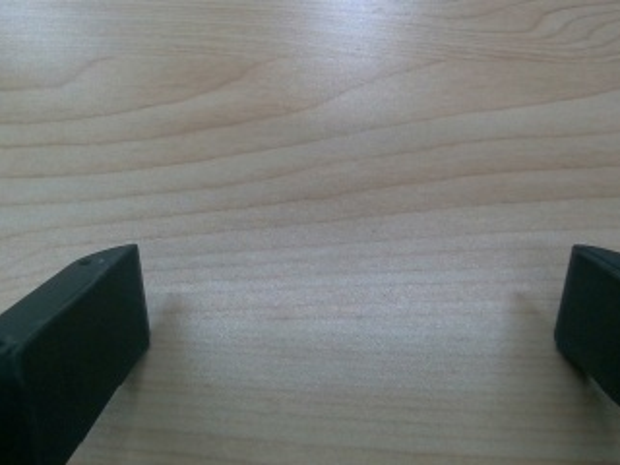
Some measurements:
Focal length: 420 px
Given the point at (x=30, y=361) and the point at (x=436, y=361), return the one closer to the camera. the point at (x=30, y=361)
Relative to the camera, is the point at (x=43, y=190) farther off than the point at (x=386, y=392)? yes
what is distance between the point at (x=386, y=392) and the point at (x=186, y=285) 0.053 m
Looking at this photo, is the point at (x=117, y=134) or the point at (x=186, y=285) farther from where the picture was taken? the point at (x=117, y=134)
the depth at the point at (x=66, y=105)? 0.129 m
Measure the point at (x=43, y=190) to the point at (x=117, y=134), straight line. 0.025 m
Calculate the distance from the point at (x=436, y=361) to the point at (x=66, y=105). 0.128 m
